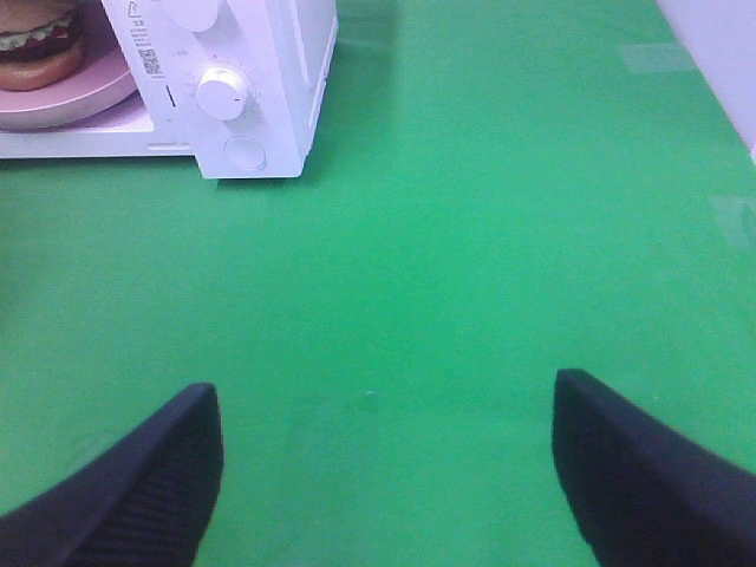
Please tell me whether the control knob seen at column 226, row 93 or the burger seen at column 36, row 49 is farther from the camera.

The burger

Planning a pinch grasp on the control knob seen at column 226, row 93: how wide is it?

1.4 inches

If you stretched a string from the control knob seen at column 226, row 93 straight to the burger seen at column 36, row 49, how long would it be?

8.8 inches

